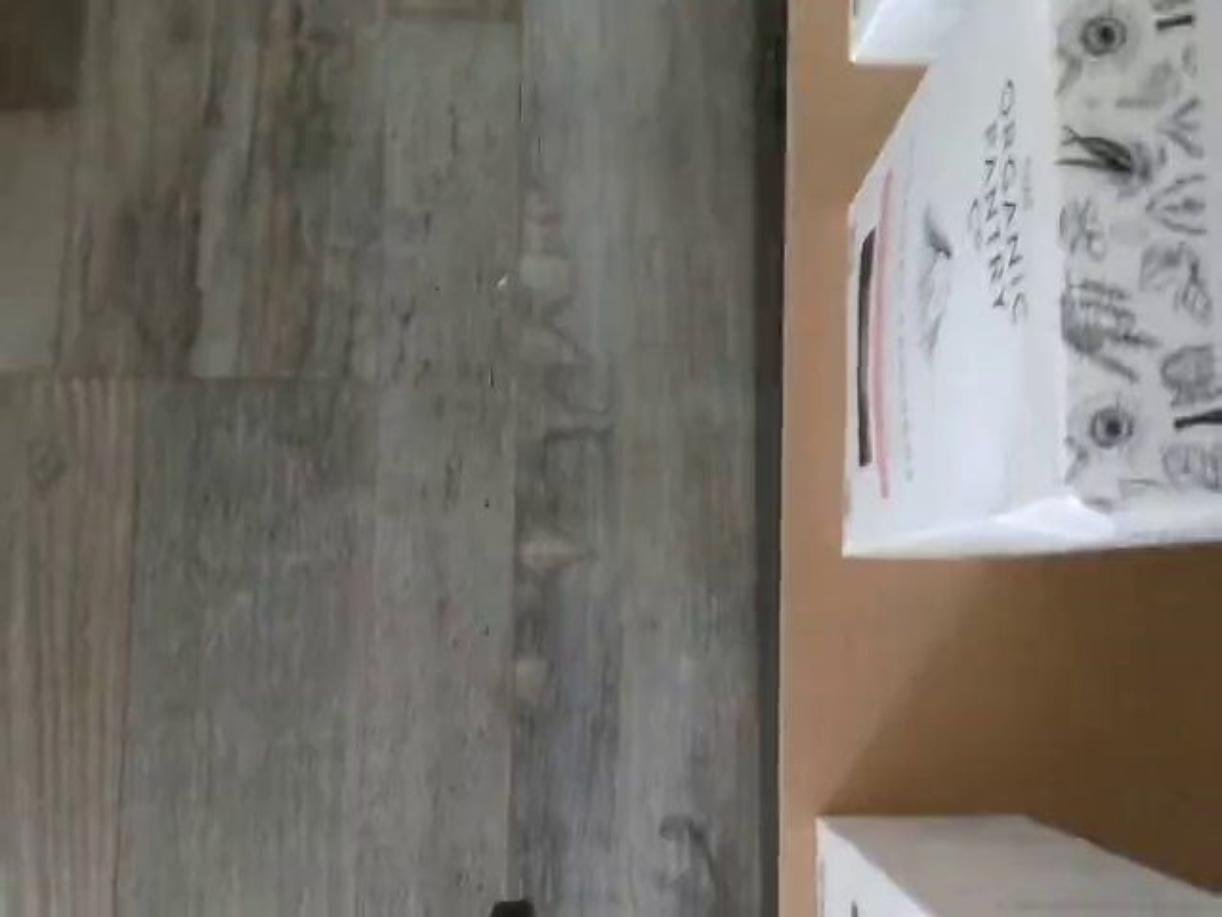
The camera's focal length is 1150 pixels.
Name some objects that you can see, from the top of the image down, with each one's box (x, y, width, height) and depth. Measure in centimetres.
- white cardboard box: [844, 0, 378, 556], 21.0 cm
- brown cardboard box: [781, 0, 441, 917], 37.0 cm
- white cardboard box: [817, 818, 405, 99], 28.9 cm

